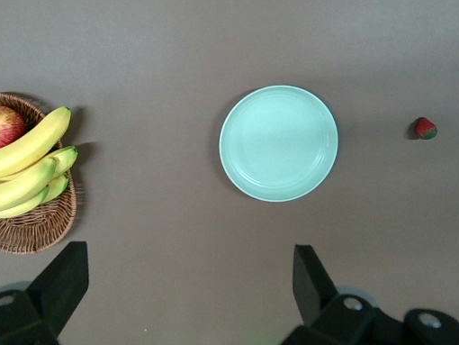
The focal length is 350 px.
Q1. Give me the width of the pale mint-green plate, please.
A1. I'd estimate 19.7 centimetres.

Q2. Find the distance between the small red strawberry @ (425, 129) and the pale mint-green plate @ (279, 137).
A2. 24.4 centimetres

